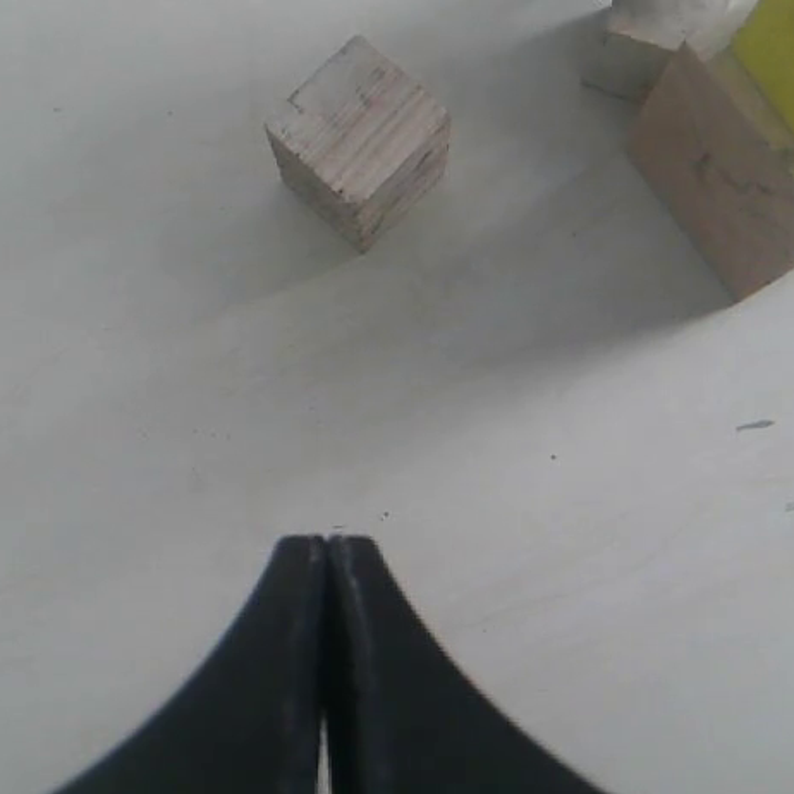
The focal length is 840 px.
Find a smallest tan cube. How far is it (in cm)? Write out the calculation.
Pixel: (360, 141)
Opposite edges: (304, 199), (418, 84)
Apparent span = sqrt((418 - 304)^2 + (199 - 84)^2) = 162 px
Real span ≈ 6.3 cm
Depth = focal length * real span / apparent span = 840 * 6.3 / 162 = 32.7 cm
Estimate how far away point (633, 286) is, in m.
0.340
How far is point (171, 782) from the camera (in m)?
0.062
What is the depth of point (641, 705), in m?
0.313
